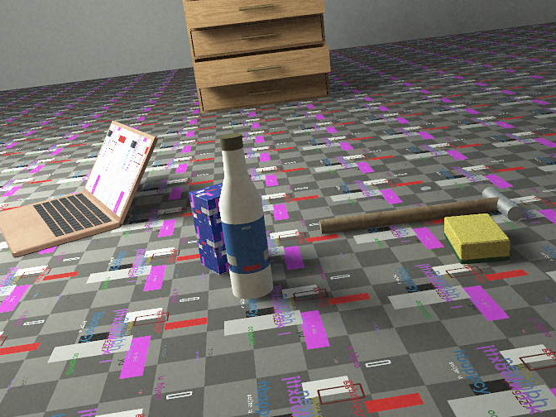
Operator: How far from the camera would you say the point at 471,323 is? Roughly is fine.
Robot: ~0.71 m
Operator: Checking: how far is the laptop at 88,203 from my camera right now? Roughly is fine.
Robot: ~1.32 m
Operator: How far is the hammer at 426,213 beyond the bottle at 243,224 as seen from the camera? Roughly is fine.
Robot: ~0.22 m
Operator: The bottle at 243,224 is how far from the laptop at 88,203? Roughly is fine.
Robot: ~0.65 m
